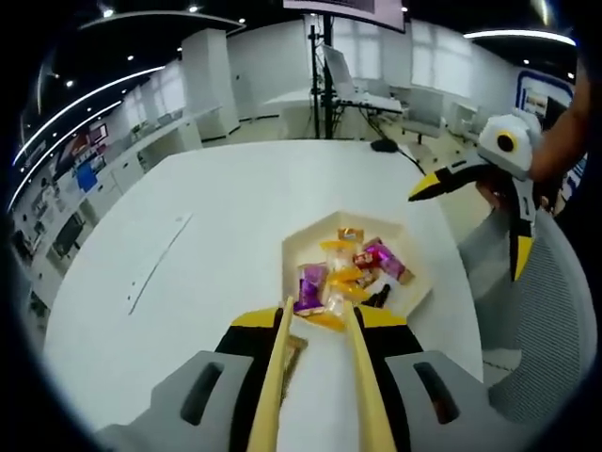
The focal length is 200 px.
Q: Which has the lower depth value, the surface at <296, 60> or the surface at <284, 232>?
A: The surface at <284, 232>
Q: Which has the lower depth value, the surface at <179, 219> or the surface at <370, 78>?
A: The surface at <179, 219>
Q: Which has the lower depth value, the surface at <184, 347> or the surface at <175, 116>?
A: The surface at <184, 347>
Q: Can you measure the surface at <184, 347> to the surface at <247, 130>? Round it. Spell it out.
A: Four hundred twenty-five centimetres
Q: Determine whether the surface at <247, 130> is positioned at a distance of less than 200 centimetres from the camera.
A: No
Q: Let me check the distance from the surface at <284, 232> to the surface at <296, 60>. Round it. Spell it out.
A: Four hundred forty-four centimetres
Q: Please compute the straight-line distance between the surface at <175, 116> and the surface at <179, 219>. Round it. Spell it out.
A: Four hundred fifty-eight centimetres
